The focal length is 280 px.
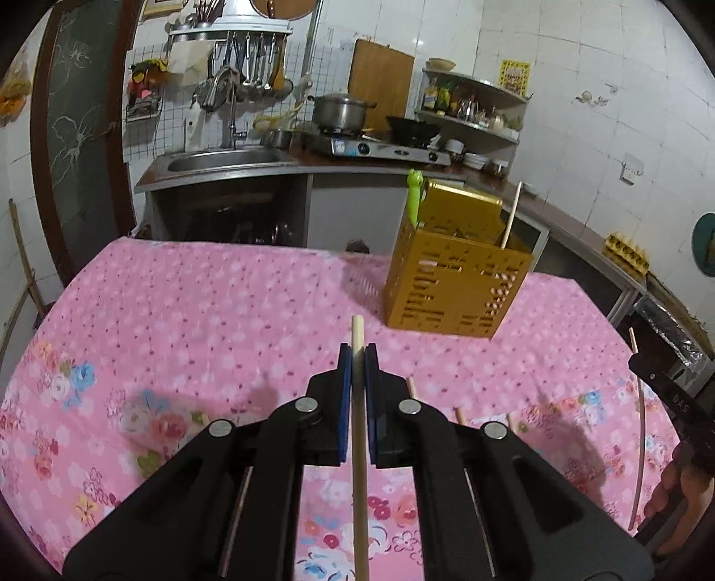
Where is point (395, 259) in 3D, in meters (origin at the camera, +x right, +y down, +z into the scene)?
(0.047, -0.031, 0.337)

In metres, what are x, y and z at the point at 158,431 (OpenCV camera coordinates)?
(-0.171, 0.126, 0.166)

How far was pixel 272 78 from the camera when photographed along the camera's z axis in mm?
1001

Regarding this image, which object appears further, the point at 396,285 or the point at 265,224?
the point at 265,224

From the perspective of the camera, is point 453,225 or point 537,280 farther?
point 537,280

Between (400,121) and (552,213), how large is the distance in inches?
36.77

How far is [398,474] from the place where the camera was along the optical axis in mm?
185

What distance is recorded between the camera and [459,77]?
50.63 inches

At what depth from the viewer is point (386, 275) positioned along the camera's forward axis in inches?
16.34

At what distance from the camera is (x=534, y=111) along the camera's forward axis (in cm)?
129.5

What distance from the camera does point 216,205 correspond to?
0.866 metres

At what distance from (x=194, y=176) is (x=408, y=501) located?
91.6 cm

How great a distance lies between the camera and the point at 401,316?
1.049 ft

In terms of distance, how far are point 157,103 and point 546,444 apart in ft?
5.005

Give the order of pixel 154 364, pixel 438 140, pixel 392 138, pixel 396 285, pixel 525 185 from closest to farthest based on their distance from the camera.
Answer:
pixel 154 364, pixel 396 285, pixel 392 138, pixel 525 185, pixel 438 140

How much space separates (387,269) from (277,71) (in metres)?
1.219

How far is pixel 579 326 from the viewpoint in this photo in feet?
1.283

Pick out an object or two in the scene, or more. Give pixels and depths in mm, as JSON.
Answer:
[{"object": "yellow holder", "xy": [455, 281], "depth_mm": 288}, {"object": "chopstick", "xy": [358, 429], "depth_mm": 107}]
